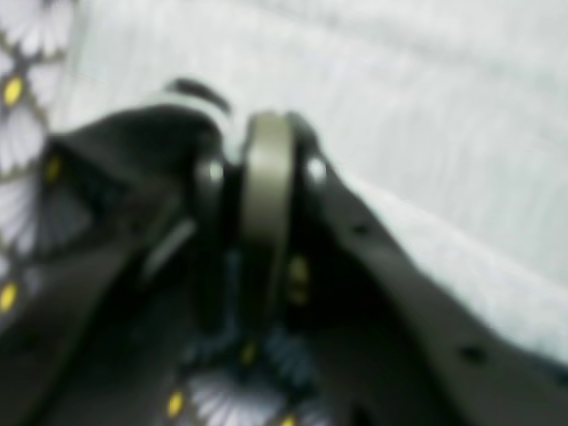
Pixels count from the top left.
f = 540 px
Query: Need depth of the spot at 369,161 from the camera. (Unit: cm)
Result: 19.8 cm.
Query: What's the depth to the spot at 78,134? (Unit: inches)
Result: 6.2 in.
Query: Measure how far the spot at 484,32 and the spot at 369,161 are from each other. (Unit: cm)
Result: 7.1 cm.
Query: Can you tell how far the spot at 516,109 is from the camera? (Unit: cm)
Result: 21.7 cm.
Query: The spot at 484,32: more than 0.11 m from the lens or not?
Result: Yes.
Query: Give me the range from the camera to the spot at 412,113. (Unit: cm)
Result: 20.4 cm.
